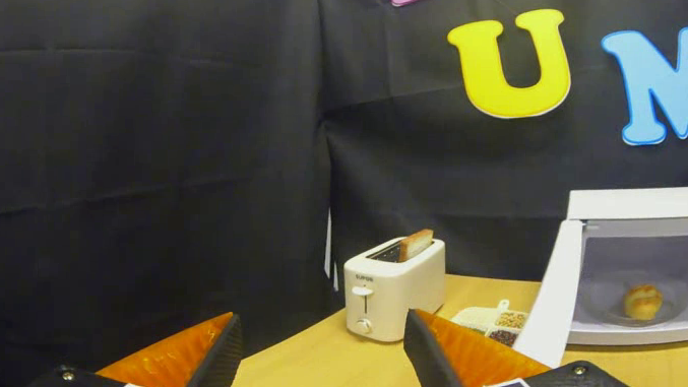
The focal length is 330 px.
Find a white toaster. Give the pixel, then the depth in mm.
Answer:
(392, 285), 477 mm

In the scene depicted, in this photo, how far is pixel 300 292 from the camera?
3.063 ft

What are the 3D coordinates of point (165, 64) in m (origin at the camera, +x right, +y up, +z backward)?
(-0.407, 0.341, -0.632)

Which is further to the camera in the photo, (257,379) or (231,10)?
(231,10)

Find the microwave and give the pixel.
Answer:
(670, 265)

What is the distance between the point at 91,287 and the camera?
0.515m

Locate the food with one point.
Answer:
(643,302)

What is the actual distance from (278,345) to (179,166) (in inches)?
18.90

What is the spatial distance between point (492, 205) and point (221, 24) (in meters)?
0.875

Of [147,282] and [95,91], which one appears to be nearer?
[95,91]

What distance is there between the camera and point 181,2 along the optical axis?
25.16 inches

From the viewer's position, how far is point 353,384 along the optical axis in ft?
1.319

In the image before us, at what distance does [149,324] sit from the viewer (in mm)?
602

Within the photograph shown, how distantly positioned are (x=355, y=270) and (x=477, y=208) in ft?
1.412

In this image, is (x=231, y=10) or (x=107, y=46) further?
(x=231, y=10)

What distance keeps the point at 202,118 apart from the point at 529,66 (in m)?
0.793

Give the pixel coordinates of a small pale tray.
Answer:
[493,321]

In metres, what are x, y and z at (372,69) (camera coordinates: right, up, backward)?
(0.089, 0.424, -0.932)

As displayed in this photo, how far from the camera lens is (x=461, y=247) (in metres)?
0.815

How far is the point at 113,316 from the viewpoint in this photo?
0.541 meters

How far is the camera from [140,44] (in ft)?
1.905
